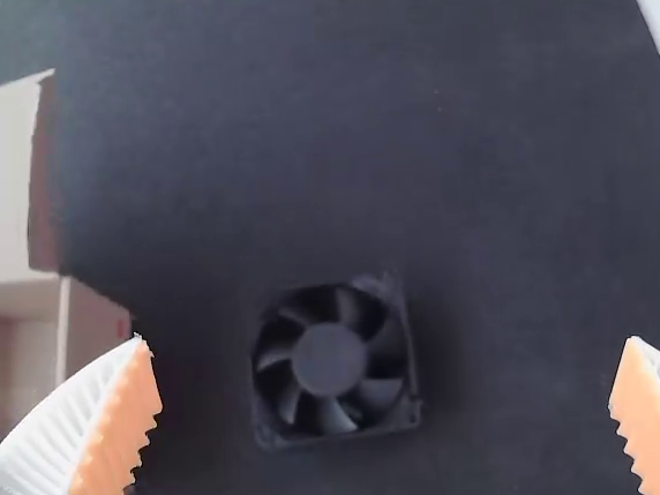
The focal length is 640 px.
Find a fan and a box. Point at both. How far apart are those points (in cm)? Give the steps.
Fan: pixel (331, 360), depth ≈ 35.1 cm
Box: pixel (47, 306), depth ≈ 37.1 cm
Gap in the image plane ≈ 19.6 cm
Depth gap = 37.1 - 35.1 = 2.0 cm
Distance = sqrt(gap in the image plane^2 + depth gap^2) = sqrt(19.6^2 + 2.0^2) = 19.7 cm
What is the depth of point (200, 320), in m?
0.399
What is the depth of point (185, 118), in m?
0.453
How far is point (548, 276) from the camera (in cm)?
39.0
